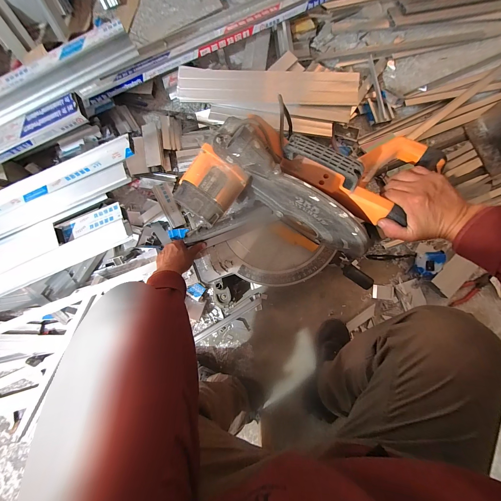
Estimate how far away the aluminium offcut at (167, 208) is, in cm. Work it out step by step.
Endpoints: (158, 184), (179, 227)
Real size ≈ 14.4 cm
Apparent size = sqrt((179 - 158)^2 + (227 - 184)^2) = 48 px
Focal length ≈ 220 px
Depth = focal length * real size / apparent size = 220 * 14.4 / 48 = 66.0 cm
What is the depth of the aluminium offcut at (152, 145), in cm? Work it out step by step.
Endpoints: (150, 122), (156, 166)
Real size ≈ 14.3 cm
Apparent size = sqrt((156 - 150)^2 + (166 - 122)^2) = 44 px
Depth = focal length * real size / apparent size = 220 * 14.3 / 44 = 71.5 cm
